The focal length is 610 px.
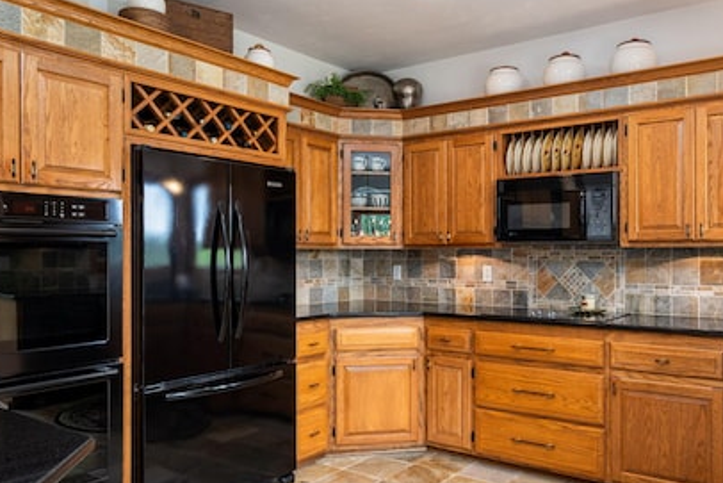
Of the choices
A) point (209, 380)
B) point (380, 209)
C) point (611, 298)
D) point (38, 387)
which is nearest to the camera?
point (38, 387)

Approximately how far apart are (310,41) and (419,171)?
3.79 feet

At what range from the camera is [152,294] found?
9.36 feet

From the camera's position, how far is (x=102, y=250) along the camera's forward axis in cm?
275

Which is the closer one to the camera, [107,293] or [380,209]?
[107,293]

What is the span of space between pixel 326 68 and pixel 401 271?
1656 millimetres

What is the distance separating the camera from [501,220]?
383 centimetres

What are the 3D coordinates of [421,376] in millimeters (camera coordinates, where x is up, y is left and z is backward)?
(-886, -398, -3928)

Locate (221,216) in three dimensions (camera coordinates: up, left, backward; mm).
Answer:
(122, 682, -3110)

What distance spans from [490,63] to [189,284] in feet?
8.72

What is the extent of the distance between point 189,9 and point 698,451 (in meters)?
3.44

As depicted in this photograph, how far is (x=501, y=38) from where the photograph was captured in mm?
4079

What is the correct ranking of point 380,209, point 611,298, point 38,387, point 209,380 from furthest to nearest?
point 380,209, point 611,298, point 209,380, point 38,387

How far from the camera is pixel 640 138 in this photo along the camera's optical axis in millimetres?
3296

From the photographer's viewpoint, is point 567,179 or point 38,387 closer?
point 38,387

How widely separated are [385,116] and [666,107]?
1908 mm

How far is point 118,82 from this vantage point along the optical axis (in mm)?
2846

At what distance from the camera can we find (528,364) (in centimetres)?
346

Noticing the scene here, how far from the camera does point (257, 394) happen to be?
10.8 feet

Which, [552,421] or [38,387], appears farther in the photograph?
[552,421]

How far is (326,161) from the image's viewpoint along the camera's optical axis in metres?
4.21

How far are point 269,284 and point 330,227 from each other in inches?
37.4

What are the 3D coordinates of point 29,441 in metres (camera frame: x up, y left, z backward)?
(-0.37, 0.60, -1.18)
